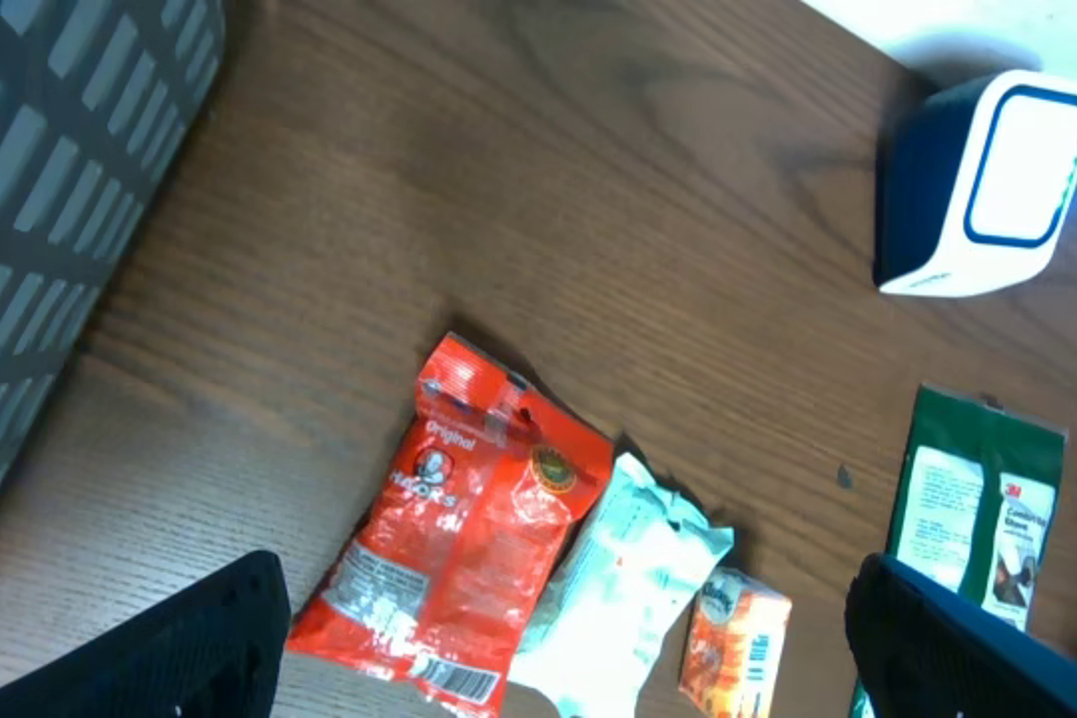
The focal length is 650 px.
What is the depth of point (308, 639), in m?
0.295
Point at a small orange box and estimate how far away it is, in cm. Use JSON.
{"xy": [742, 609], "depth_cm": 33.4}
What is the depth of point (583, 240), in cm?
36.0
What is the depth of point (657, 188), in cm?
37.4
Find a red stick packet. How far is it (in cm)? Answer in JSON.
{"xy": [419, 615], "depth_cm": 29.7}
